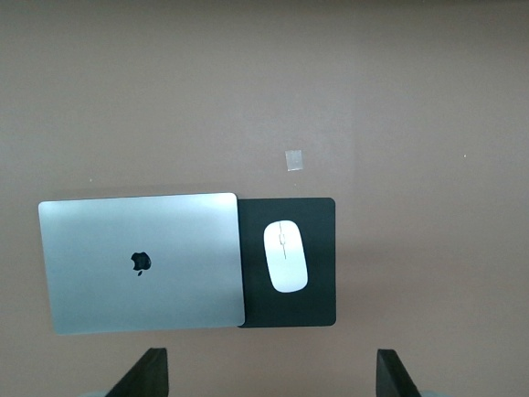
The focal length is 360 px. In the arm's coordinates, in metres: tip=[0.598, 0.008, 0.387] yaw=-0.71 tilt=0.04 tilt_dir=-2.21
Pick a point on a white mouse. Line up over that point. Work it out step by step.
White mouse: at (283, 242)
Where the gripper would land: (288, 231)
Offset right in the image ≈ -0.007 m
Offset up in the image ≈ -0.016 m
Image right, in the arm's axes = (cos(yaw), sin(yaw)) = (cos(-0.71), sin(-0.71)) = (0.758, -0.652)
Image up, in the arm's axes = (-sin(yaw), cos(yaw)) = (0.652, 0.758)
Move = offset right × image right + offset up × image up = -0.007 × (0.758, -0.652) + (-0.016) × (0.652, 0.758) = (-0.016, -0.008) m
Target = tip + move = (0.598, 0.008) + (-0.016, -0.008) = (0.582, 0.000) m
Distance to move = √((-0.016)² + (-0.008)²) = 0.018 m
Lined up already (within 0.02 m)? 0.018 < 0.02, so yes
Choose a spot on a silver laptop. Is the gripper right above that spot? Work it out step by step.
Silver laptop: at (141, 262)
Where the gripper would land: (288, 231)
Offset right in the image ≈ -0.227 m
Offset up in the image ≈ -0.045 m
Image right, in the arm's axes = (cos(yaw), sin(yaw)) = (cos(-0.71), sin(-0.71)) = (0.758, -0.652)
Image up, in the arm's axes = (-sin(yaw), cos(yaw)) = (0.652, 0.758)
Move = offset right × image right + offset up × image up = -0.227 × (0.758, -0.652) + (-0.045) × (0.652, 0.758) = (-0.201, 0.114) m
Target = tip + move = (0.598, 0.008) + (-0.201, 0.114) = (0.397, 0.122) m
Distance to move = √((-0.201)² + 0.114²) = 0.231 m
Lined up (within 0.02 m)? 0.231 ≥ 0.02, so no
